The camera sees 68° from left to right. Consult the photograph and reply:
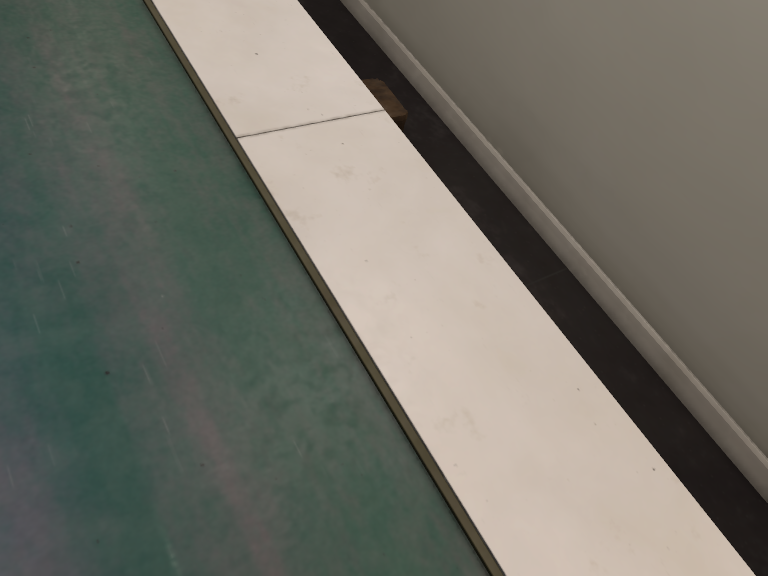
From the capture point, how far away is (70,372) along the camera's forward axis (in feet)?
2.078

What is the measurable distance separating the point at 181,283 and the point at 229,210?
0.142 metres

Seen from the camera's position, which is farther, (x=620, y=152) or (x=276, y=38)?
(x=620, y=152)

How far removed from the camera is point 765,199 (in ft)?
4.843

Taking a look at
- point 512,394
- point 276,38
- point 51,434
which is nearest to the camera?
point 51,434

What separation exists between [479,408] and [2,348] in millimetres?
553

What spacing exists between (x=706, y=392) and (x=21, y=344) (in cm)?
183.0

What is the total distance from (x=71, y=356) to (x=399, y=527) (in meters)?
0.412

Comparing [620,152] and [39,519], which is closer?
[39,519]

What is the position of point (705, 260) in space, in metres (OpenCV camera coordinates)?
(0.932, -0.080, 1.661)

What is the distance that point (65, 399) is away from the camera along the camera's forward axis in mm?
616

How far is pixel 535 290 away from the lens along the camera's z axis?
1.990 meters

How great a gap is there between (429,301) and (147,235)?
39.0 centimetres

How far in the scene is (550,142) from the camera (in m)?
2.000

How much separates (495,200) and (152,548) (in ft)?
6.162

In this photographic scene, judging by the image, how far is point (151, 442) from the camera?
0.611 meters

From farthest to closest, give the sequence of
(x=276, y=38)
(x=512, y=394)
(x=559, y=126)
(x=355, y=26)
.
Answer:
(x=355, y=26)
(x=559, y=126)
(x=276, y=38)
(x=512, y=394)

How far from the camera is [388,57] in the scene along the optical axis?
260.5 centimetres

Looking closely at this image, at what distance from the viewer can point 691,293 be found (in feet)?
5.674

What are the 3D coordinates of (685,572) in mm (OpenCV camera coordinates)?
(347, 327, 659)

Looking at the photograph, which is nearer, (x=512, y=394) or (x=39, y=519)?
(x=39, y=519)

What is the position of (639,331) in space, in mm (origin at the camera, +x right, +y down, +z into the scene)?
(854, 145, 1913)

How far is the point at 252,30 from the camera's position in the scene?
1.066 metres
